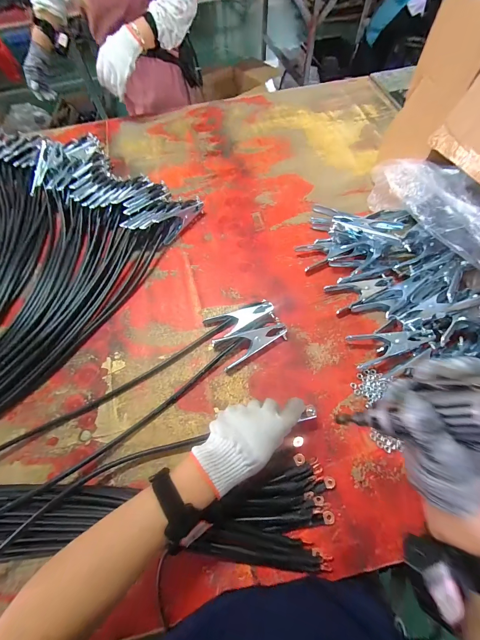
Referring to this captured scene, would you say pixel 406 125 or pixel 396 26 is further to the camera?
pixel 396 26

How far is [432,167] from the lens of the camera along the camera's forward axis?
48.2cm

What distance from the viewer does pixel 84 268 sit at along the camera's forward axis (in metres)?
0.593

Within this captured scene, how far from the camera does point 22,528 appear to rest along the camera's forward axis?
1.153 feet

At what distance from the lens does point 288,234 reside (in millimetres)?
611

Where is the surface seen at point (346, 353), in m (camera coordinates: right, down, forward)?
(0.195, 0.062, 0.478)

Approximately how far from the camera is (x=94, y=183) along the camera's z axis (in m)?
0.660

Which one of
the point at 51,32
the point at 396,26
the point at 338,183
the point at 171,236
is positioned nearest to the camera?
the point at 171,236

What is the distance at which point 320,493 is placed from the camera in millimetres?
381

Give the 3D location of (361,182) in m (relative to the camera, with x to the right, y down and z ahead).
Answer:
(0.317, -0.357, 0.678)

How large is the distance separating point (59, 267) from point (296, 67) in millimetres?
2405

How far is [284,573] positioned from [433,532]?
0.204 metres

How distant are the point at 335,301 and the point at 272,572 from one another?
0.440 meters

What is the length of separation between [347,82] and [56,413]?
119.4 centimetres

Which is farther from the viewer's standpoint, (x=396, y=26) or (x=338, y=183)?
(x=396, y=26)

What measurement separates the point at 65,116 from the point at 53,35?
1.467m

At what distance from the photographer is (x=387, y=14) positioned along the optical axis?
1.619 m

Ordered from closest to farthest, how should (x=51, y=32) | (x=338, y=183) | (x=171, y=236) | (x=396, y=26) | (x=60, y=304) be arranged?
(x=60, y=304) → (x=171, y=236) → (x=338, y=183) → (x=51, y=32) → (x=396, y=26)

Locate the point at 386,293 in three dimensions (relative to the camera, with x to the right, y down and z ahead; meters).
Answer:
(0.292, -0.053, 0.516)

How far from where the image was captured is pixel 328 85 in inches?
32.92

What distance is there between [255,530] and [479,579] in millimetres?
232

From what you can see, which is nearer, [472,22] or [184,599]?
[184,599]

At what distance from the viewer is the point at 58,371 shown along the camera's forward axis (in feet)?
1.600
